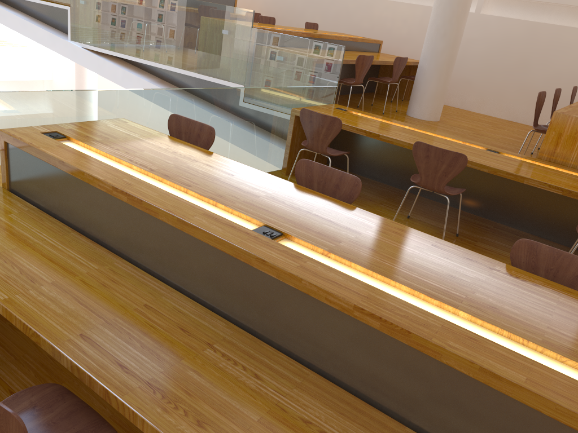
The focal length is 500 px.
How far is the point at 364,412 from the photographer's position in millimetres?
1546

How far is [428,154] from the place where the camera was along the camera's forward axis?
11.3 feet

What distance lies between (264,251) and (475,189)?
3.09m

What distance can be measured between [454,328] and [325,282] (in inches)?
16.3

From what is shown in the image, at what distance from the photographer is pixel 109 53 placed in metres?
6.33

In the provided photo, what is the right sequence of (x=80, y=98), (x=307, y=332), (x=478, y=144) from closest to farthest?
1. (x=307, y=332)
2. (x=80, y=98)
3. (x=478, y=144)

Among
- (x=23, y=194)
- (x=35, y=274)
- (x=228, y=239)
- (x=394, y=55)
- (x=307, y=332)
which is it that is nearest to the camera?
(x=307, y=332)

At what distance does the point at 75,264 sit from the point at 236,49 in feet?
12.7

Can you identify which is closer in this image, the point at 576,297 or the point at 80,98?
the point at 576,297

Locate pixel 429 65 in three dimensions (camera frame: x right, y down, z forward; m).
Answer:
(1.70, -1.84, 6.07)

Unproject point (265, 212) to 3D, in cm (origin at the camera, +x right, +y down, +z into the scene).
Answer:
(-10, -2, 209)

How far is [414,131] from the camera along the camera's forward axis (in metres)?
4.24

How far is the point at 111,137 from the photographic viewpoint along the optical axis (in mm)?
2720

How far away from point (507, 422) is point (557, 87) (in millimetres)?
6896

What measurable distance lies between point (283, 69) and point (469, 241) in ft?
8.51

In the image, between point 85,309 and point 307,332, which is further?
point 85,309

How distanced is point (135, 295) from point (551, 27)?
7.11 metres

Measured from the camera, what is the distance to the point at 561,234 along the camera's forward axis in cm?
400

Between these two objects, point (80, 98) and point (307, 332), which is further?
point (80, 98)

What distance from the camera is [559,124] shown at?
389 centimetres

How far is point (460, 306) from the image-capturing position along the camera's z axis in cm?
162

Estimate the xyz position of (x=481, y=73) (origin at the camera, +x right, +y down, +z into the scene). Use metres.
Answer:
(2.89, -2.15, 7.53)

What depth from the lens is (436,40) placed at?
5960mm
